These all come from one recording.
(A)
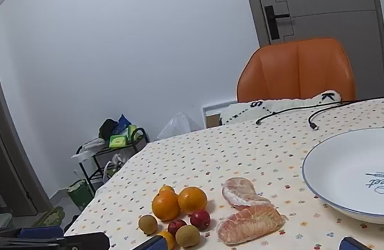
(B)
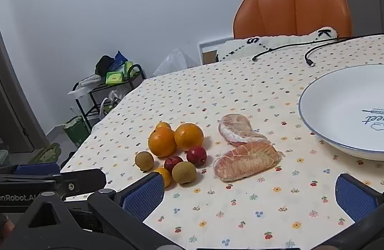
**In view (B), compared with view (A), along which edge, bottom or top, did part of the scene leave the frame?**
top

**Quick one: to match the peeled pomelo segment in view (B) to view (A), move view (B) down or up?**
down

